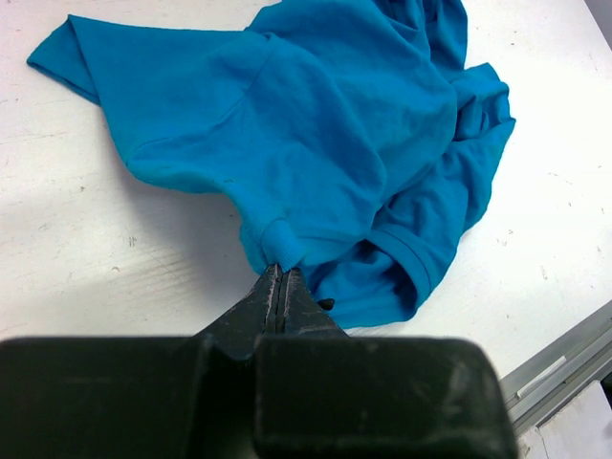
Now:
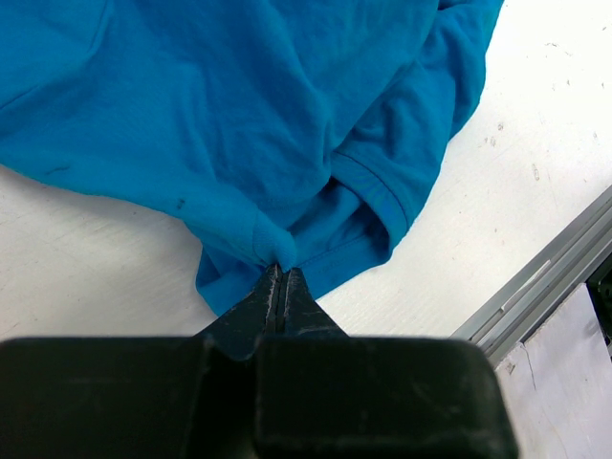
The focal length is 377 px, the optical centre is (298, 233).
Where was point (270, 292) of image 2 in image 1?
on the gripper
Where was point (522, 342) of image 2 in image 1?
[537, 427]
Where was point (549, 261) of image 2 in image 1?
[564, 357]
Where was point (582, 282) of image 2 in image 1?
[596, 380]
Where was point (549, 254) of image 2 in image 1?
[563, 350]
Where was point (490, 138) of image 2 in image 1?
[501, 239]
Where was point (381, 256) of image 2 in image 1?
[406, 313]
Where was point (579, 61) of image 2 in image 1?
[579, 189]
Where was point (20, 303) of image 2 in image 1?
[139, 306]
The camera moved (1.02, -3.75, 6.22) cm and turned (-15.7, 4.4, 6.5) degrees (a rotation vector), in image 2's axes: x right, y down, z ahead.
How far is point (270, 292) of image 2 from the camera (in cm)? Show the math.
Match in image 1: it moves with the camera, so can't triangulate
Depth ≈ 11.4 cm
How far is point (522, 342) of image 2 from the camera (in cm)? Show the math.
Match in image 1: (537, 427)
Lens distortion: small
Without the rotation = (537, 427) rotated by (15.7, -4.4, -6.5) degrees = (493, 282)
Shift in y = 282 − 342 = -60 px
Pixels from centre = 282 − 233 = 49 px
Depth = (focal length × move down − pixels from centre × move ahead) / shift = (377 × (-3.75) − 49 × 6.22) / (-60) = (-1413.75 − 304.78) / (-60) = -1718.53 / (-60) = 28.6 cm
